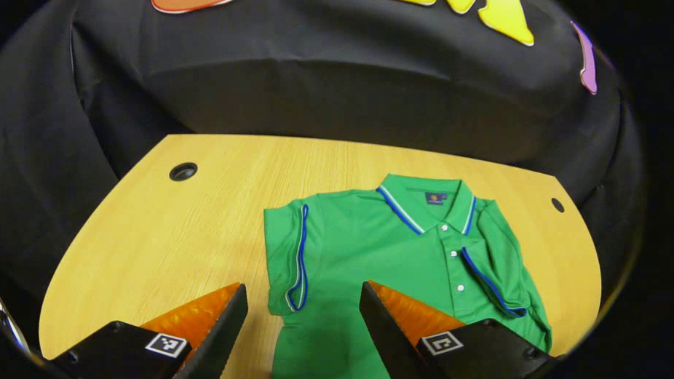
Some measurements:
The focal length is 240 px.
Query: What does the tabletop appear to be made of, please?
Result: Light wood or wood-effect laminate
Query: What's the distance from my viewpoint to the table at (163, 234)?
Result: About 9.5 inches.
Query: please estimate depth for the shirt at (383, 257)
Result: About 10.3 inches.
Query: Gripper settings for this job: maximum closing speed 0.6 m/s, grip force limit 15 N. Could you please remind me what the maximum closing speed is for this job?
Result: 0.6 m/s
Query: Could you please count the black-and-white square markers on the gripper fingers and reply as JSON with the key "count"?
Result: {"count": 2}
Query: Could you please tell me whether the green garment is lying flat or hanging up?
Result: Lying flat
